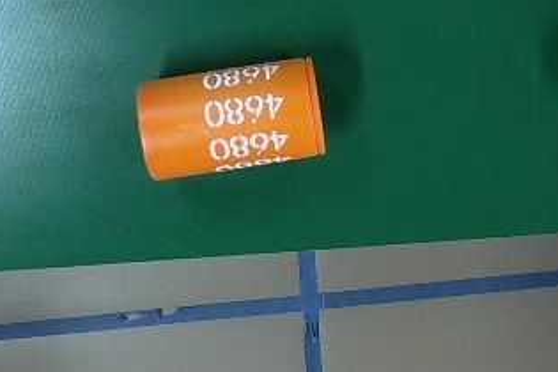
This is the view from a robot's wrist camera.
Q: How wide do my fingers need to spread to hold the orange cylinder seen at (243, 117) in centimeters?
A: 4.6 centimetres.
Q: How much length does the orange cylinder seen at (243, 117) have in centimeters?
A: 7.9 centimetres.
Q: Depth reading at the orange cylinder seen at (243, 117) in centimeters?
A: 36.5 centimetres.
